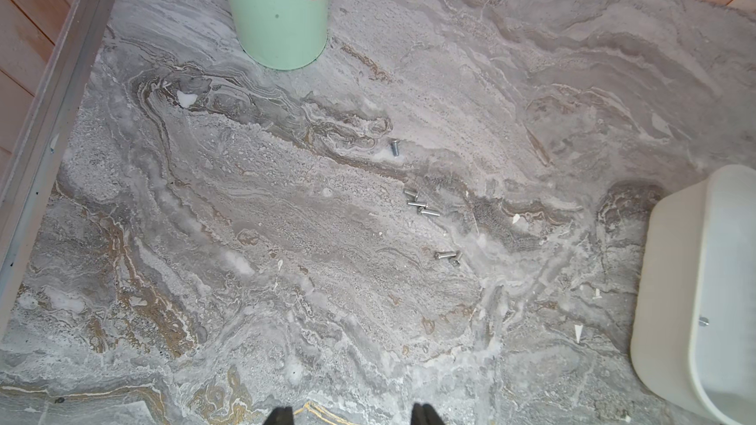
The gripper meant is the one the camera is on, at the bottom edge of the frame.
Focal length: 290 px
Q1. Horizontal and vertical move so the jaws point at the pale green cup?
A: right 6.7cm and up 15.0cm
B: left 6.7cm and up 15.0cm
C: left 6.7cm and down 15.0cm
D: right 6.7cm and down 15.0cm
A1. B

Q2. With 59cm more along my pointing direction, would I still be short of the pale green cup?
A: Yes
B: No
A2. B

